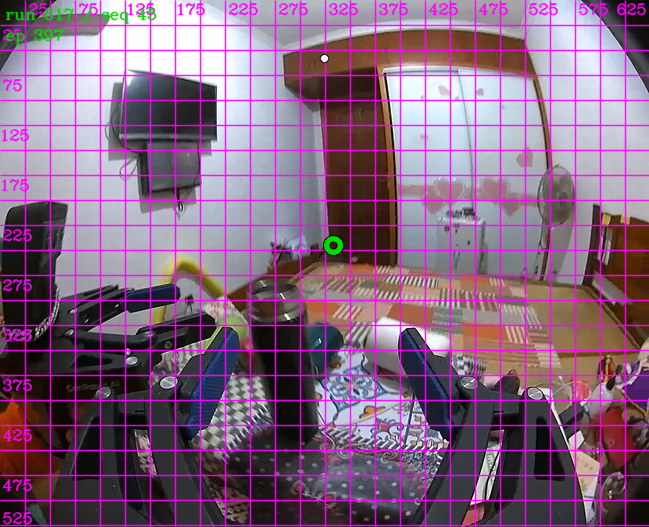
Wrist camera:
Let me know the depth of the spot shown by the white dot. 6.0 feet
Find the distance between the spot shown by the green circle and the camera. 10.6 feet
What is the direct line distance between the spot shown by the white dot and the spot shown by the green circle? 7.4 feet
